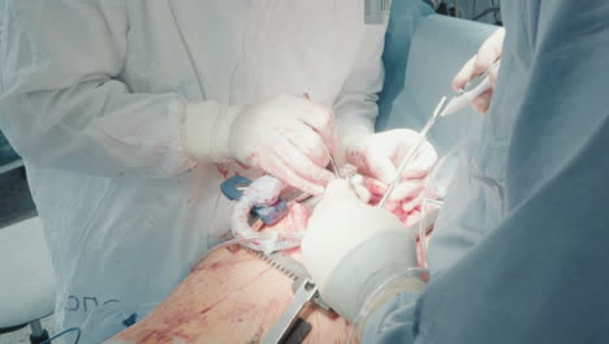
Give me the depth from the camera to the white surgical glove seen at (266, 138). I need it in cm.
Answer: That's 68.5 centimetres.
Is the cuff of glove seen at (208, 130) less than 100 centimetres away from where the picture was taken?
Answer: Yes
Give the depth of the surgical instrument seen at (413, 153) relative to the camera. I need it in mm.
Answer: The camera is 703 millimetres from the surgical instrument seen at (413, 153).
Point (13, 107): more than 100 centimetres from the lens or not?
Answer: No
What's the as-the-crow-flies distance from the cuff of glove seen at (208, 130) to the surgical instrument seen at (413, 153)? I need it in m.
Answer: Roughly 0.284 metres.
